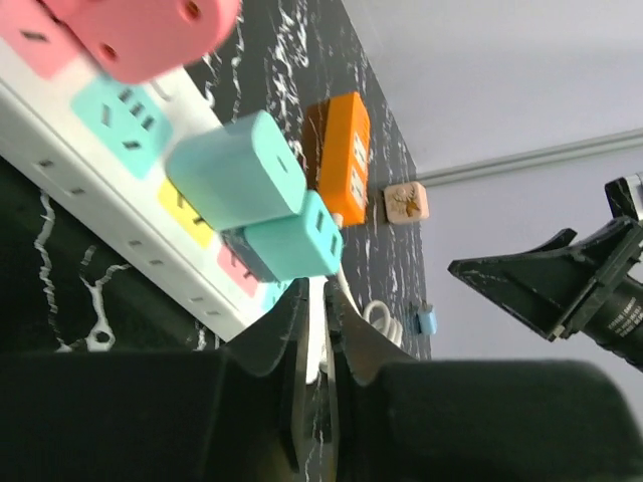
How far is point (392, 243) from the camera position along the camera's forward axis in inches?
24.45

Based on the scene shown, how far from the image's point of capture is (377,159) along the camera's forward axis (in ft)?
1.995

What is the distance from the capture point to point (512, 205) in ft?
2.833

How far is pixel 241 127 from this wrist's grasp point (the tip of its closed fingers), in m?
0.072

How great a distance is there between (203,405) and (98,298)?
14.5cm

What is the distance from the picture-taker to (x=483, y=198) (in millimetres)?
896

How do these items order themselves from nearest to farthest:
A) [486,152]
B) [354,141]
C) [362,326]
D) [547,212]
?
1. [362,326]
2. [354,141]
3. [547,212]
4. [486,152]

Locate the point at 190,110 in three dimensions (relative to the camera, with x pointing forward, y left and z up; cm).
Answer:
(17.8, 6.0, 6.1)

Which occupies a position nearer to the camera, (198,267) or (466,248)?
(198,267)

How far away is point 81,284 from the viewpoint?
0.497 feet

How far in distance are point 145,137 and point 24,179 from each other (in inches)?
1.72

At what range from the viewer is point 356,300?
431 millimetres

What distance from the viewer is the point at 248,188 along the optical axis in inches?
6.16

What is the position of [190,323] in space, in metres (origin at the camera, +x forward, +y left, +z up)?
(0.201, 0.068, -0.041)

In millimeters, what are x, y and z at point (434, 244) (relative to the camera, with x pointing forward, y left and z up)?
(906, -258, 0)

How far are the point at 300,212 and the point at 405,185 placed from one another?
451 millimetres

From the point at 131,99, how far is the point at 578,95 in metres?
0.807

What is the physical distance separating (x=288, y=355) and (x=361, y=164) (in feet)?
1.140

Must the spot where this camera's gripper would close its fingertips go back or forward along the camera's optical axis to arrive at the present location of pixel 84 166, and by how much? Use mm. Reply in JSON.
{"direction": "back", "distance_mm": 20}

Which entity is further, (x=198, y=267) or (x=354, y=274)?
(x=354, y=274)

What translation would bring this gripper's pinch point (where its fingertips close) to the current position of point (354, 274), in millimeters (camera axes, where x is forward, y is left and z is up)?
(288, -37, -14)

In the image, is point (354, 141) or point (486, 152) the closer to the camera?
point (354, 141)

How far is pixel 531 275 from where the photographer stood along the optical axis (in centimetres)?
28.7

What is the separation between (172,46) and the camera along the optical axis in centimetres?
12.1

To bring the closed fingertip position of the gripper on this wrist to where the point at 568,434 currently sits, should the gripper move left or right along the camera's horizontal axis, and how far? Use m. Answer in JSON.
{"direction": "right", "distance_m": 0.021}

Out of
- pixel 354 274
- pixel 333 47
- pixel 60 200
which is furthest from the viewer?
pixel 333 47

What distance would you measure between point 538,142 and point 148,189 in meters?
0.898
